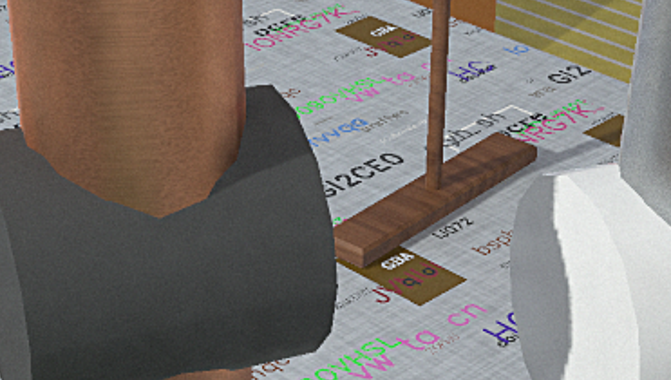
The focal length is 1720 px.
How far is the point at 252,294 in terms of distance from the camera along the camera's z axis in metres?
0.544

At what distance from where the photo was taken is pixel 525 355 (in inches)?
26.37

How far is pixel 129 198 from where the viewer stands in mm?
528

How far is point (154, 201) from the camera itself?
529mm

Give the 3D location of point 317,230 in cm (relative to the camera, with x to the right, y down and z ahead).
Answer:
(-0.6, 1.3, 54.8)

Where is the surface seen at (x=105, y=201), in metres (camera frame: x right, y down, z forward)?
(-0.071, 0.004, 0.527)

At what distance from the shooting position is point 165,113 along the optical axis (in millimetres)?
518

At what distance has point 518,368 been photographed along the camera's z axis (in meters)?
0.829

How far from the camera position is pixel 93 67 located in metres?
0.508

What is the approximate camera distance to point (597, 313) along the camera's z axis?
60.3 centimetres

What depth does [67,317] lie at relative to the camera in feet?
1.712
